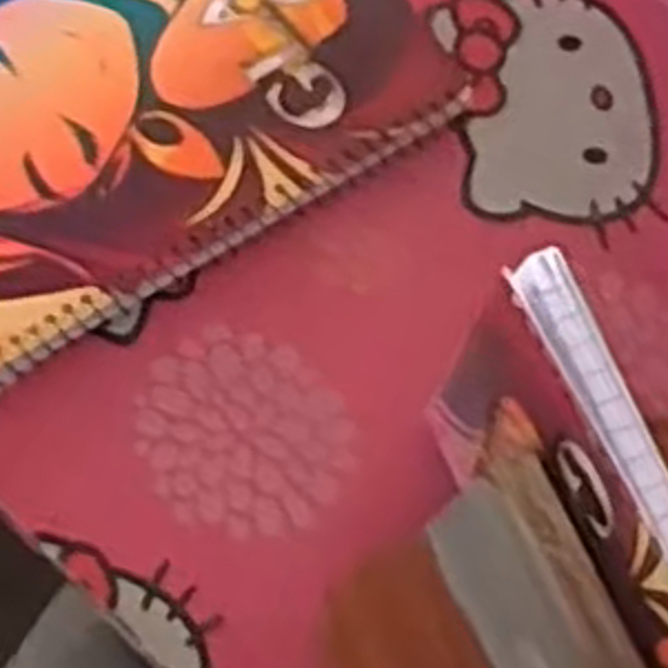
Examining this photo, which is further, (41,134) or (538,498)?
(41,134)

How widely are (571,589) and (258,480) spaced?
139 mm

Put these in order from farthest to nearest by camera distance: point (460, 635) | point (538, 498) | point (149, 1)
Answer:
point (149, 1), point (460, 635), point (538, 498)

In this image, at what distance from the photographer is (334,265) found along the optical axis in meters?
0.451

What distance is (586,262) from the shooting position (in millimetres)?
458

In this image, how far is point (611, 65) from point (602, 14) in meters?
0.019

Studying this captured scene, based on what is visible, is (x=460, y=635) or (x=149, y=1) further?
(x=149, y=1)

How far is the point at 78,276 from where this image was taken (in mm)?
437

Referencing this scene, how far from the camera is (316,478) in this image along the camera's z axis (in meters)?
0.438

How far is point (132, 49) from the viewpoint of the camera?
1.496ft

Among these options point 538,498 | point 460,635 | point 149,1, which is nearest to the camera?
point 538,498

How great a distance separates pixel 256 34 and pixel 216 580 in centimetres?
17.5

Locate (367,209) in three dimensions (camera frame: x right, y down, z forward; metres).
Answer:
(0.010, -0.040, 0.455)

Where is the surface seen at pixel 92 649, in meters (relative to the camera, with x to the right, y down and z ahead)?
(-0.084, 0.109, 0.488)

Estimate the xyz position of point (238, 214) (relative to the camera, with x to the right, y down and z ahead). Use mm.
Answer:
(-30, -37, 442)

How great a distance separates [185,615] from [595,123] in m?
0.206

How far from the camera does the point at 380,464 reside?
1.443 feet

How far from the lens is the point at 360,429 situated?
44.2 centimetres

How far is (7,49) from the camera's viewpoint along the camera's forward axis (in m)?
0.452

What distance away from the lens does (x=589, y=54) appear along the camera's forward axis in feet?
1.563

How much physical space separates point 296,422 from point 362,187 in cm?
7.9

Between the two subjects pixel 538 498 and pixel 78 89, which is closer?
pixel 538 498

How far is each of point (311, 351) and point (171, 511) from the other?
67 mm
